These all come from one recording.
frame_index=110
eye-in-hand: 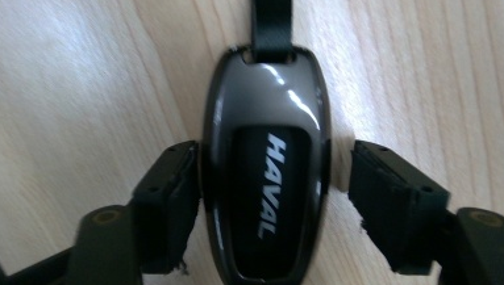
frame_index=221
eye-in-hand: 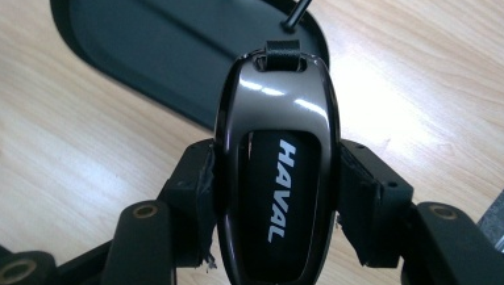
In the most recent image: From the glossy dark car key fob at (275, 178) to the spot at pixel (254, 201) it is 1.1 cm.
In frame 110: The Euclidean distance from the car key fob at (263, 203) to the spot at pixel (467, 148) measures 8.3 cm.
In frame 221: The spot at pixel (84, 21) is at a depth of 31.3 cm.
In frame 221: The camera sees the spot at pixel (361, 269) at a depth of 33.3 cm.
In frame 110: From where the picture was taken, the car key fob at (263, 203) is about 8.6 cm away.
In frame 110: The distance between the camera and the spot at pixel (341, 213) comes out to 11.2 cm.
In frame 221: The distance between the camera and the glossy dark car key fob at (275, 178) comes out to 9.4 cm.
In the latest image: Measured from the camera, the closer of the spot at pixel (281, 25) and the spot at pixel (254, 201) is the spot at pixel (254, 201).
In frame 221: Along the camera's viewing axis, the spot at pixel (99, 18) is 31.3 cm out.
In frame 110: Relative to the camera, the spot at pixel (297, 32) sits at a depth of 9.8 cm.
